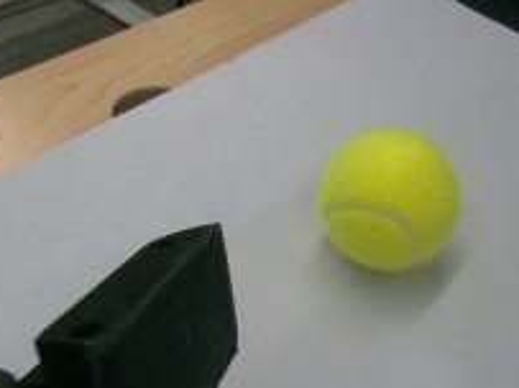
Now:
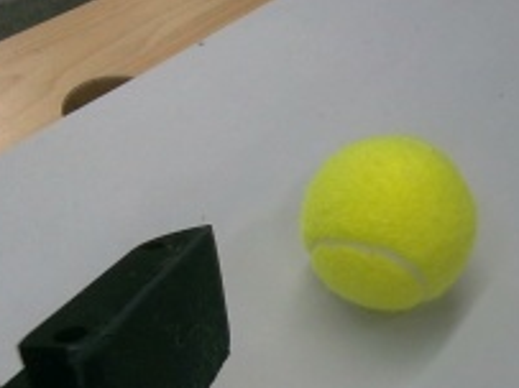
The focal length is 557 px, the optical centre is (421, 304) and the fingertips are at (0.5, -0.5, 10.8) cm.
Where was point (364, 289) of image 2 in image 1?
[368, 248]
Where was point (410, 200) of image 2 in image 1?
[408, 175]
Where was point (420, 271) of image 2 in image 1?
[414, 232]
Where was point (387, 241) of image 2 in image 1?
[389, 206]
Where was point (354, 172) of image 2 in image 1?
[363, 153]
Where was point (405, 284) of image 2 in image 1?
[401, 243]
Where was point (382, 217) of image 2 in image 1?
[385, 187]
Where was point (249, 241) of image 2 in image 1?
[269, 221]
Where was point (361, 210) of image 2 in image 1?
[369, 182]
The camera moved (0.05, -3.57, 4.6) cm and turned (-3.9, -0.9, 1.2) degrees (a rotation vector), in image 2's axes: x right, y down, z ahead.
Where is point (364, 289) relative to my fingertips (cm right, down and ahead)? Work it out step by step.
Match in image 1: (368, 248)
Lens distortion: small
With the camera's turn undone = (368, 248) rotated by (3.9, 0.9, -1.2) degrees = (375, 211)
Shift in y = 211 - 289 = -78 px
Pixels from centre = 211 - 304 = -93 px
Depth = (focal length * move down - pixels from centre * move ahead) / shift = (557 * (-3.57) - (-93) * 4.6) / (-78) = (-1988.49 - (-427.8)) / (-78) = -1560.69 / (-78) = 20.0 cm
Right of the camera = (x - centre x) * depth / focal length = (364 - 421) * 20.0 / 557 = -2.0 cm
Down from the camera = (y - centre y) * depth / focal length = (289 - 304) * 20.0 / 557 = -0.5 cm
From the fingertips = (right, down, depth) - fingertips = (-2.0, -0.5, 20.0) - (0.5, -0.5, 10.8) = (-2.5, 0.0, 9.2) cm
Is that point where the fingertips would close? no
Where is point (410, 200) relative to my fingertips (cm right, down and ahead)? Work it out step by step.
Match in image 1: (408, 175)
Lens distortion: small
With the camera's turn undone = (408, 175) rotated by (3.9, 0.9, -1.2) degrees = (413, 135)
Shift in y = 135 - 200 = -65 px
Pixels from centre = 135 - 304 = -169 px
Depth = (focal length * move down - pixels from centre * move ahead) / shift = (557 * (-3.57) - (-169) * 4.6) / (-65) = (-1988.49 - (-777.4)) / (-65) = -1211.09 / (-65) = 18.6 cm
Right of the camera = (x - centre x) * depth / focal length = (410 - 421) * 18.6 / 557 = -0.4 cm
Down from the camera = (y - centre y) * depth / focal length = (200 - 304) * 18.6 / 557 = -3.5 cm
From the fingertips = (right, down, depth) - fingertips = (-0.4, -3.5, 18.6) - (0.5, -0.5, 10.8) = (-0.9, -3.0, 7.8) cm
Is that point where the fingertips would close? no
